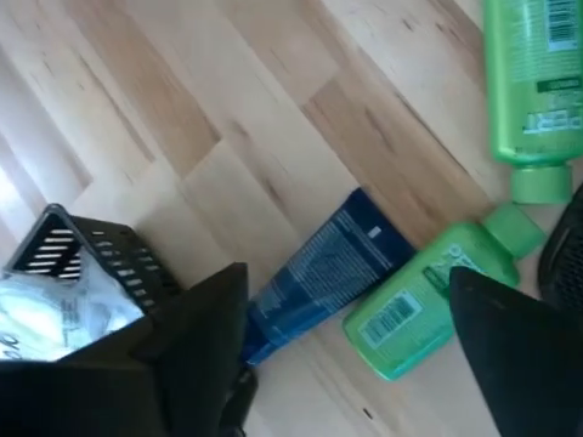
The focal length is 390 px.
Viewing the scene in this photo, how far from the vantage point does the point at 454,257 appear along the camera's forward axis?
0.17 metres

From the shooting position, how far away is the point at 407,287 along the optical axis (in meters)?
0.18

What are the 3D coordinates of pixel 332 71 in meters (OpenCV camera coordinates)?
(0.021, -0.077, 0.204)

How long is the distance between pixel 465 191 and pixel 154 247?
18.8 centimetres

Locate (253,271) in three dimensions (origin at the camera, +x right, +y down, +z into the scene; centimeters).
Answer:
(-2.2, 3.1, 23.1)

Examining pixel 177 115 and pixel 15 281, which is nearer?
pixel 15 281

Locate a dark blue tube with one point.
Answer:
(316, 289)

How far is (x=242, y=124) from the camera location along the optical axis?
0.23 metres

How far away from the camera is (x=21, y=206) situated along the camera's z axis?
298 mm

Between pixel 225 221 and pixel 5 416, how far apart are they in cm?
20.1

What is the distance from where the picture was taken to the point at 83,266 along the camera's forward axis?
0.20 m

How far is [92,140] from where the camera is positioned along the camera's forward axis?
0.27m

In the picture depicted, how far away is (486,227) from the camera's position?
16.8cm

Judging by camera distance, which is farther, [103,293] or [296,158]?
[296,158]

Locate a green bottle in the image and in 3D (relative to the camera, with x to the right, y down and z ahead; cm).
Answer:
(432, 298), at (6.3, 3.5, 17.1)

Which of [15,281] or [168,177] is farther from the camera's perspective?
[168,177]

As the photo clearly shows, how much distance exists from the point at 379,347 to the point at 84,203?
216mm

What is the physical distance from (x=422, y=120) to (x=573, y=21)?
7.0 cm

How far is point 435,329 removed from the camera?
0.17 metres
